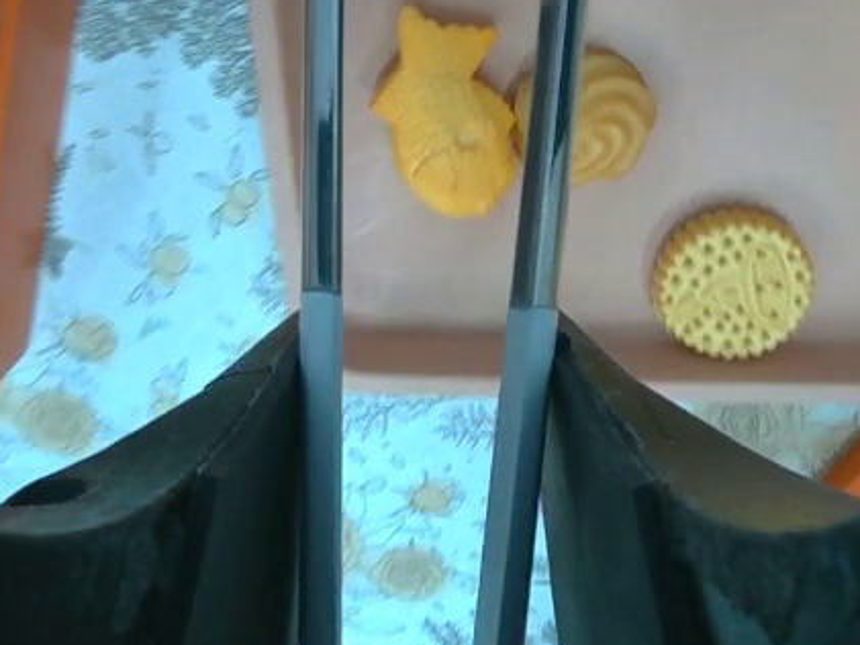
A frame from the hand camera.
Prompt: After flipping this image so top swaps with bottom, is the round cookie at (x=734, y=272) on the right or left?
Response: right

Prompt: Hooking the round cookie at (x=734, y=272) and towing it leftward across the picture would take it which way, toward the centre or away from the centre?
Response: toward the centre

